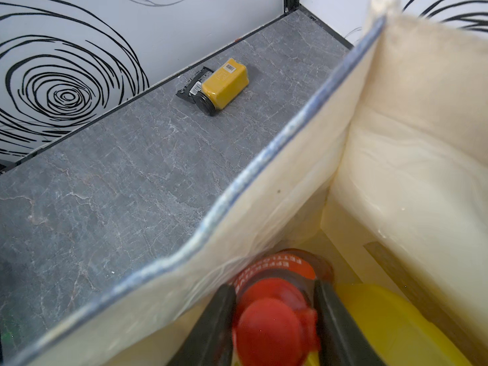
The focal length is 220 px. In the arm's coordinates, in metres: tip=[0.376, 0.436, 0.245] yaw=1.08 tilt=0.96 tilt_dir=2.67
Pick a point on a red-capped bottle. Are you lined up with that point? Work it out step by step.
Red-capped bottle: at (272, 326)
Spot straight below the gripper: (274, 292)
Gap right in the image ≈ 0.000 m
Gap up in the image ≈ -0.009 m
Image right, in the arm's axes = (cos(yaw), sin(yaw)) = (cos(1.08), sin(1.08)) = (0.471, 0.882)
Image up, in the arm's axes = (-sin(yaw), cos(yaw)) = (-0.882, 0.471)
Move = gap right × image right + gap up × image up = 0.000 × (0.471, 0.882) + (-0.009) × (-0.882, 0.471) = (0.008, -0.004) m
Goal = tip + move = (0.376, 0.436) + (0.008, -0.004) = (0.384, 0.432) m
Length of the move = √(0.008² + (-0.004)²) = 0.009 m
Lined up (within 0.02 m)? 0.009 < 0.02, so yes
